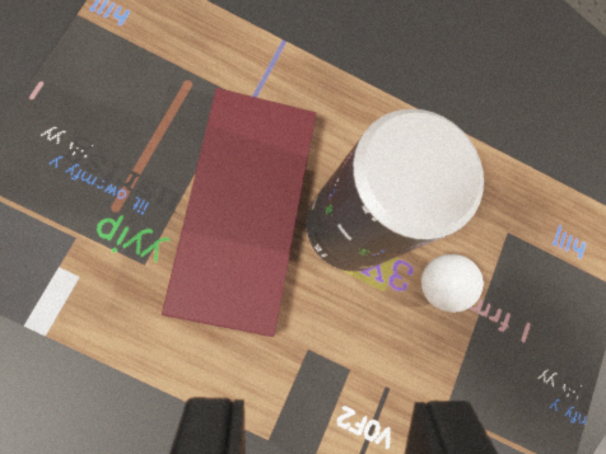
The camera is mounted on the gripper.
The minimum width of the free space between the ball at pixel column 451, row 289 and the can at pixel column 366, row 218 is 1.0 inches.
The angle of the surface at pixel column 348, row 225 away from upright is 0°.
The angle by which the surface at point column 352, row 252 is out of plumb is 0°.
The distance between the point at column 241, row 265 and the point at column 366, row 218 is 4.1 inches.
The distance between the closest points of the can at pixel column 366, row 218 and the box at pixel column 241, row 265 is 0.3 inches.
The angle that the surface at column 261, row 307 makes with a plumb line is 90°.
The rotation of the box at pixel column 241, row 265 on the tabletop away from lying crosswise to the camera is 80°.
